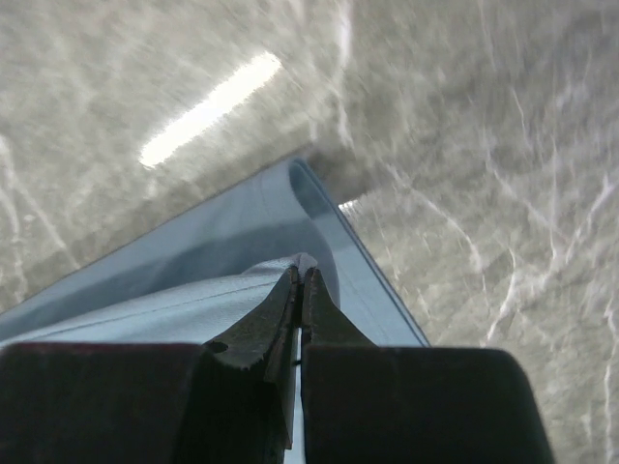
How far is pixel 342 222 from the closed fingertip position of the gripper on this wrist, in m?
0.076

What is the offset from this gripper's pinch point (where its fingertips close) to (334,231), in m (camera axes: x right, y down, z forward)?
(0.015, -0.018, 0.080)

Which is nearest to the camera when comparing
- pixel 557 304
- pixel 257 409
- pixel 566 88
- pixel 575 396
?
pixel 257 409

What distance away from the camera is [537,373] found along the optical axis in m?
0.248

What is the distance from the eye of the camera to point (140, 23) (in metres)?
0.182

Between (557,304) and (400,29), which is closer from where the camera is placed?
(400,29)

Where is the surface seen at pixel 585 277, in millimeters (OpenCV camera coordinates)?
(148, 26, 208)

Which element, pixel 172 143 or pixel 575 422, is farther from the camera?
pixel 575 422

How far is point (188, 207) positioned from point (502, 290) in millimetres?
194

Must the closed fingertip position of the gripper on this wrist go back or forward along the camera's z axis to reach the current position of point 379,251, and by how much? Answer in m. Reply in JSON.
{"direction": "forward", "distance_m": 0.074}

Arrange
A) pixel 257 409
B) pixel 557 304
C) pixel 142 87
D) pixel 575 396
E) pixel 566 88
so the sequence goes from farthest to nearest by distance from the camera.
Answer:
pixel 575 396, pixel 557 304, pixel 142 87, pixel 566 88, pixel 257 409

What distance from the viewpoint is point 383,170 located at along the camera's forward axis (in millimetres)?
198

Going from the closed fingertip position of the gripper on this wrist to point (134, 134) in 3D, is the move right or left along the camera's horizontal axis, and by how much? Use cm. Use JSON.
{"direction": "left", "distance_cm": 9.8}

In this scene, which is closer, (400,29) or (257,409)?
(257,409)

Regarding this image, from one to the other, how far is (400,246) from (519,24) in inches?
4.71

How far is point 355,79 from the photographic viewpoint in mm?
178

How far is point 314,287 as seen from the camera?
0.118 meters

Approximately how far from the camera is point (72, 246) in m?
0.267

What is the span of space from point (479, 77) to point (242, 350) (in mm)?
158

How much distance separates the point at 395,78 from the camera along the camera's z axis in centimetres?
17.5

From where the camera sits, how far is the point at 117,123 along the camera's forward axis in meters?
0.212

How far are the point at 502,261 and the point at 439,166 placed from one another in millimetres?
68

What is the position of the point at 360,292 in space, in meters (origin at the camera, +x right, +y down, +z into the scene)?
(0.028, 0.042, 0.253)

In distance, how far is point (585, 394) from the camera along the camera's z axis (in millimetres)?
250

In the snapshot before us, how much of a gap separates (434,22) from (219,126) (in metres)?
0.115

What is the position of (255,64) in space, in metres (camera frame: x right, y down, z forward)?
(-0.030, -0.080, 0.183)

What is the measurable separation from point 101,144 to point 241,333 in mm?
190
